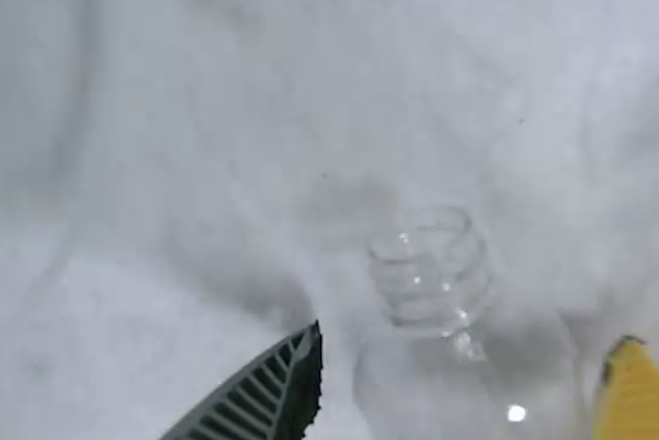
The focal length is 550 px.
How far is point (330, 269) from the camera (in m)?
0.12
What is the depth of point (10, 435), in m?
0.14
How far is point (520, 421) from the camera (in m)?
0.13
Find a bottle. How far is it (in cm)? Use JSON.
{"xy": [469, 388], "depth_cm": 12.6}
